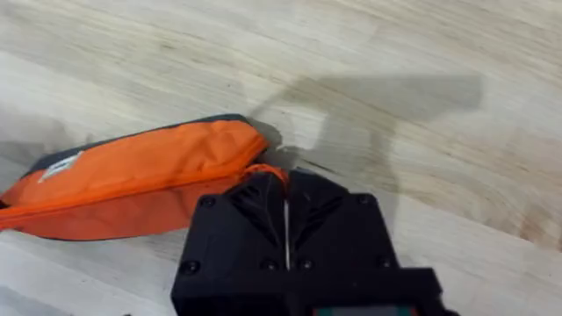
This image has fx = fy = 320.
Operator: Depth of the point at (174, 199) from the viewer?
Robot: 22.2 cm
Operator: Depth of the point at (169, 79) from the viewer?
Robot: 29.3 cm
Operator: Depth of the bag at (133, 176) from the viewer?
Robot: 21.9 cm
Operator: Depth of the point at (276, 19) from the viewer?
Robot: 28.1 cm
Operator: Depth of the point at (174, 138) from the viewer?
Robot: 23.2 cm
Operator: Depth of the point at (90, 263) from the viewer?
Robot: 31.6 cm
Operator: How far away does the point at (363, 111) sit from the point where this was shot?
Robot: 28.1 cm
